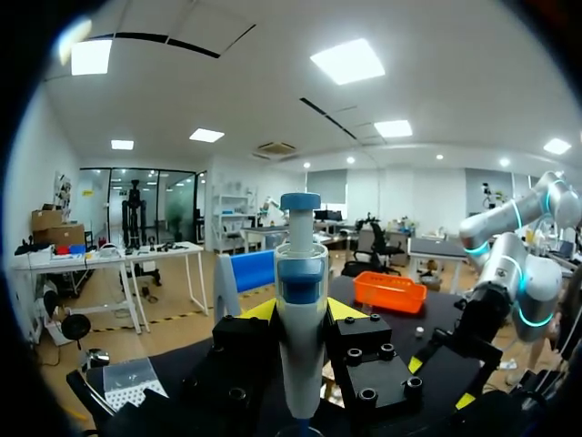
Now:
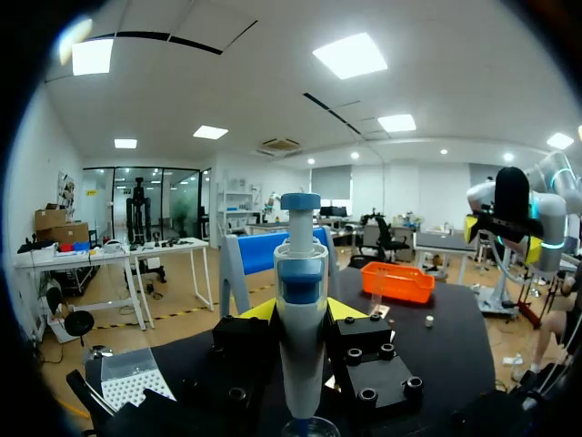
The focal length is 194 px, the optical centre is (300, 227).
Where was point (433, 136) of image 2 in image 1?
[429, 141]
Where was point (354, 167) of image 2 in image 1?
[349, 172]
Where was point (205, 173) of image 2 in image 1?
[201, 175]
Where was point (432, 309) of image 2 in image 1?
[423, 320]
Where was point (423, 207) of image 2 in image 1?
[418, 212]
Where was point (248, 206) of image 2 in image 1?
[244, 209]
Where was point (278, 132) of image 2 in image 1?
[274, 136]
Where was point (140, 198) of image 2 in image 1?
[136, 201]
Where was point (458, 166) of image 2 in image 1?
[454, 171]
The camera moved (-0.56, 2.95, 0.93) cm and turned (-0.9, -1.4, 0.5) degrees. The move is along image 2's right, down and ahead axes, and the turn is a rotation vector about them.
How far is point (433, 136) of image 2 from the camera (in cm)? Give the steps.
Same point in image 1: (429, 141)
Lens distortion: too large to triangulate
Estimated depth ≈ 284.6 cm
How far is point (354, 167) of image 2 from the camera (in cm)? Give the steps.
Same point in image 1: (349, 172)
Lens distortion: small
Corrected for the turn = (349, 172) rotated by (0.9, 1.4, -0.5) degrees = (354, 168)
Shift in y = 168 - 167 = 1 px, too small to triangulate
Estimated depth ≈ 569.6 cm
